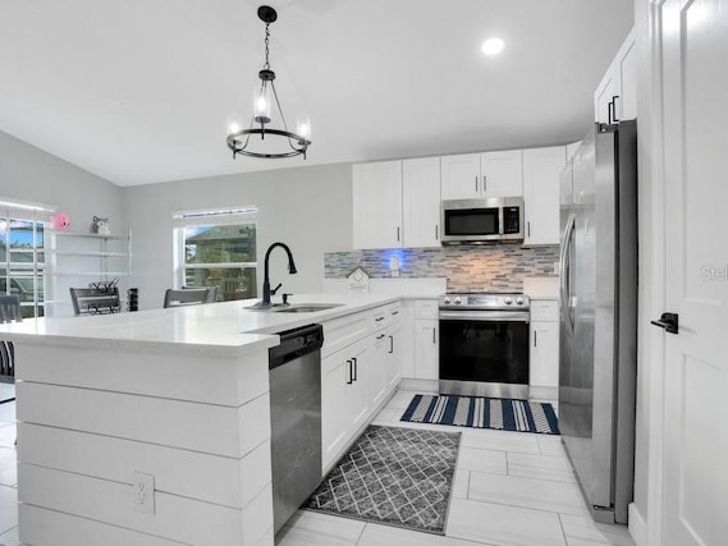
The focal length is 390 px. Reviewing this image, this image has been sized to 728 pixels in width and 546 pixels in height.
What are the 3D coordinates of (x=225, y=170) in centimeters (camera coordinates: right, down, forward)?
(-181, -134, 508)

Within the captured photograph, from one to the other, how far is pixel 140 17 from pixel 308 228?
8.41ft

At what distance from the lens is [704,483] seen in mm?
1123

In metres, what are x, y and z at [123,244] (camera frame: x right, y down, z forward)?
(-3.57, -0.42, 5.78)

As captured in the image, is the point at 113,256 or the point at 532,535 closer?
the point at 532,535

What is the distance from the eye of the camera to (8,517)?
1813 mm

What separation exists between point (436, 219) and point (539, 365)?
1.69 meters

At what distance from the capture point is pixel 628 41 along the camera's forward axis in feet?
5.78

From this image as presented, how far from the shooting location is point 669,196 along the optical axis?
1.32 m

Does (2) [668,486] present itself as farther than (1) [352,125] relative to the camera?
No

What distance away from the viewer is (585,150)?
1822mm

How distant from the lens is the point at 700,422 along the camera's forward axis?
45.0 inches

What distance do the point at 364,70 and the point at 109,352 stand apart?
2739 millimetres

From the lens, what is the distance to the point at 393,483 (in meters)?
2.01

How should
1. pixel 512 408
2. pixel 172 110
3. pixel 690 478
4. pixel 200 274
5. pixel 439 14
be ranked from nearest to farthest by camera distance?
1. pixel 690 478
2. pixel 439 14
3. pixel 512 408
4. pixel 172 110
5. pixel 200 274

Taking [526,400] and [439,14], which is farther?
[526,400]

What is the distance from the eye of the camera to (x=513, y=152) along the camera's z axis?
3.75m

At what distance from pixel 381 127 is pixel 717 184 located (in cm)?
317

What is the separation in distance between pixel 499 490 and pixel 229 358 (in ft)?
5.18

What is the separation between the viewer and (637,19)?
62.8 inches

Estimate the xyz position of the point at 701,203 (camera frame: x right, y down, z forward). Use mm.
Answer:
(1013, -207, 1143)

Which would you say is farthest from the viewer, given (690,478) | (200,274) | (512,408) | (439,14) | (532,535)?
(200,274)

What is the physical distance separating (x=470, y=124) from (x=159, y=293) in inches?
185
